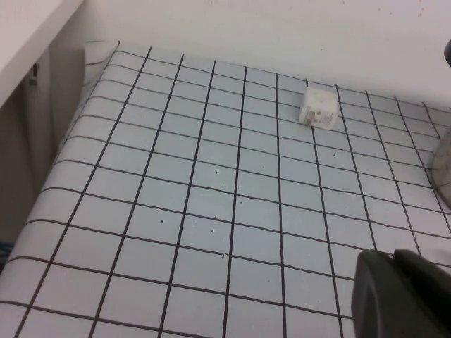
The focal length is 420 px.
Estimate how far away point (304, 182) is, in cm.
47.3
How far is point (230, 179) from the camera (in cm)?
45.0
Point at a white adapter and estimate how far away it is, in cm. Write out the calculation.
Position in the image: (318, 112)
Edges: (303, 104), (337, 112)
Size in pixels = √((337 - 303)² + (112 - 104)²) = 35 px
Physical size ≈ 4.4 cm
Depth = focal length × physical size / size in pixels = 420 × 4.4 / 35 = 52.8 cm
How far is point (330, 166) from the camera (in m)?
0.51
